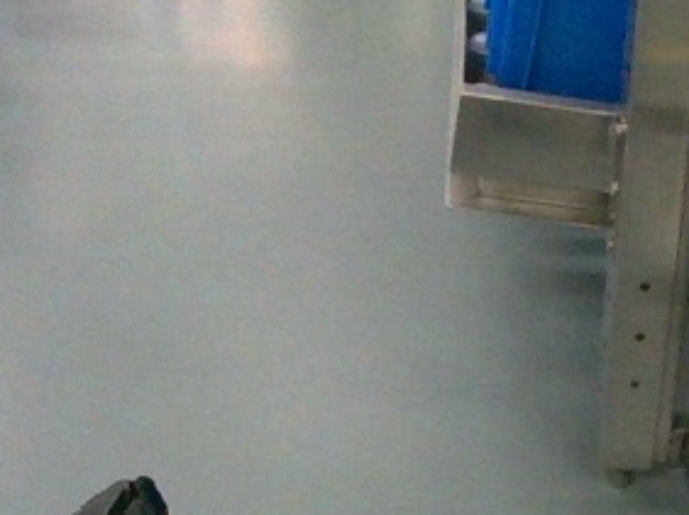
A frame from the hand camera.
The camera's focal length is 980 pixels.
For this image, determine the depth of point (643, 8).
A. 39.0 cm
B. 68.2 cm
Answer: B. 68.2 cm
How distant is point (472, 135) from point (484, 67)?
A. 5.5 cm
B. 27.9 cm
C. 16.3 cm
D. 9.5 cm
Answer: D. 9.5 cm
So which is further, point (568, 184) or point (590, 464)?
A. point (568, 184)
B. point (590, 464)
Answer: B. point (590, 464)
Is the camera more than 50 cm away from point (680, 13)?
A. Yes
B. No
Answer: A. Yes
